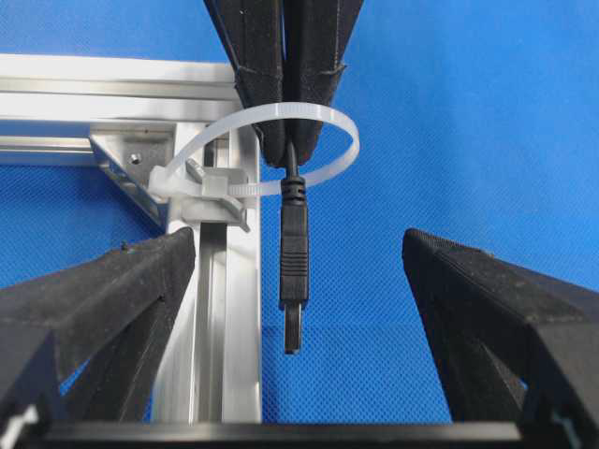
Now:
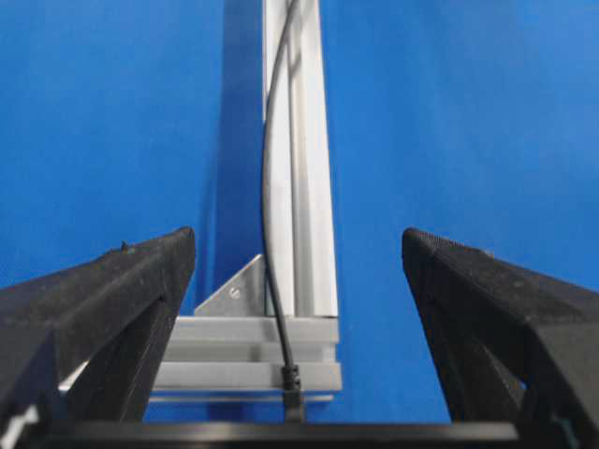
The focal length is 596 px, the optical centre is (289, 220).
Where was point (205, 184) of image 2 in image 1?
out of view
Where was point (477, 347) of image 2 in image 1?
on the gripper
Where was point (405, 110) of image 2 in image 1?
out of view
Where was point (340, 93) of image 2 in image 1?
out of view
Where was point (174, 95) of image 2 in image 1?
out of view
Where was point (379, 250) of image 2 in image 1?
out of view
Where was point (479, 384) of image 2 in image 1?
on the gripper
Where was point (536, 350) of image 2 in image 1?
on the gripper
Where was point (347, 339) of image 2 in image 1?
out of view
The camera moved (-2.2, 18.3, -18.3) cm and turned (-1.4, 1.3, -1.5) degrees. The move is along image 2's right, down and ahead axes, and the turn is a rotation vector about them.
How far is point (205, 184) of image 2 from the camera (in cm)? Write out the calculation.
In image 1: out of view, so can't triangulate
Depth by eye ≈ 30.4 cm
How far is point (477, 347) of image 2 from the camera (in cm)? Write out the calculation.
In image 1: it moves with the camera, so can't triangulate
Depth by eye ≈ 12.0 cm
